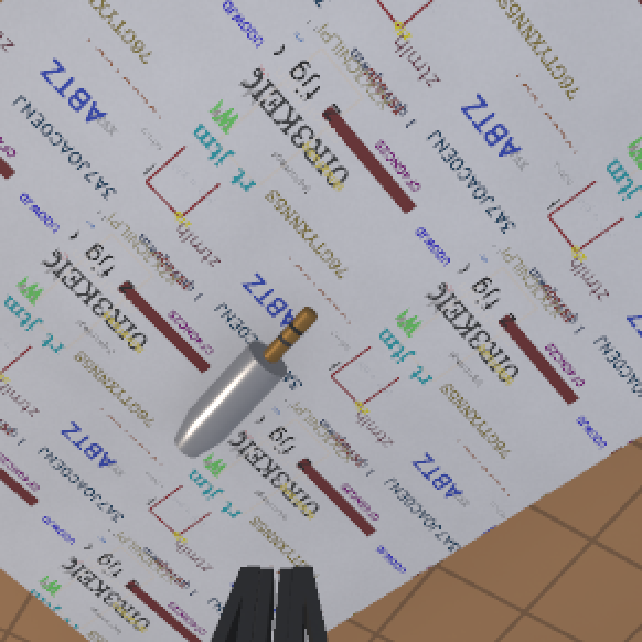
gripper axis vs pixel (283, 69): inside 2 cm? (yes/no) No.
How far off are the gripper fingertips from the plug (centimeters)? 7.2
What depth would a depth sensor at the camera report for the book (centimeters)? 18.5
In your own frame, how far and which ways do you need to move to touch pixel (56, 241) (centimeters)? left 4.9 / up 1.7 / forward 8.1
Could you tell me the side and height adjustment to line the gripper up with the book (centimeters)? right 1.2 / up 3.2
Pixel (446, 532): left or right of the hand? right
